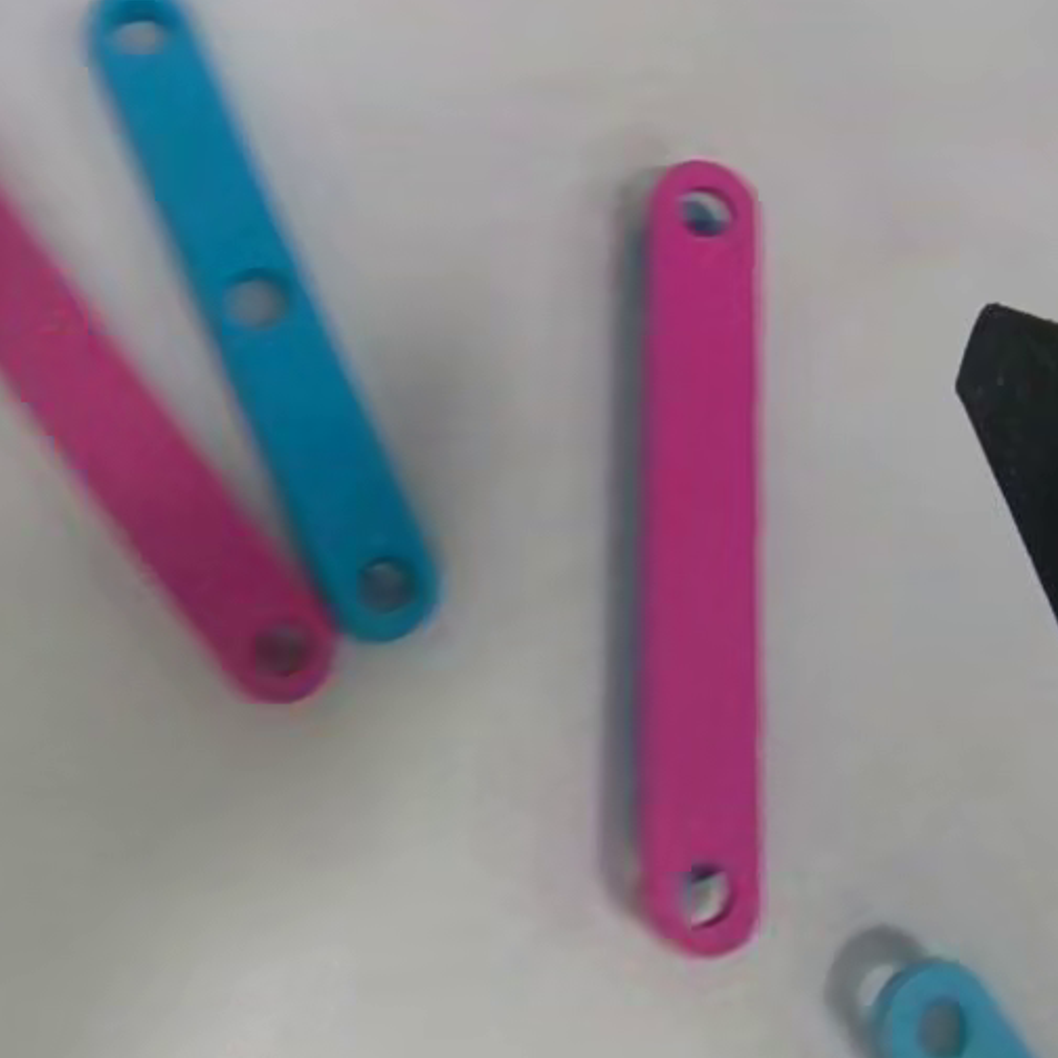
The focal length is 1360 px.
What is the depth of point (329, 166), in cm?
23.8
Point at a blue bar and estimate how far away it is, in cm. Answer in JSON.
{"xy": [256, 302], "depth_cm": 22.8}
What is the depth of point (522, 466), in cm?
23.1
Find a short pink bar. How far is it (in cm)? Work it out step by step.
Position in the image: (63, 367)
Edges: (21, 405), (110, 336)
Apparent size = √((110 - 21)² + (405 - 336)²) = 113 px
Real size ≈ 1.8 cm
Distance = focal length × real size / apparent size = 1360 × 1.8 / 113 = 21.7 cm
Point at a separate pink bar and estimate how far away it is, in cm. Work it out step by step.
Position in the image: (698, 556)
Edges: (698, 160), (698, 954)
Apparent size = 954 - 160 = 794 px
Real size ≈ 13.3 cm
Distance = focal length × real size / apparent size = 1360 × 13.3 / 794 = 22.8 cm
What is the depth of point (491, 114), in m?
0.25
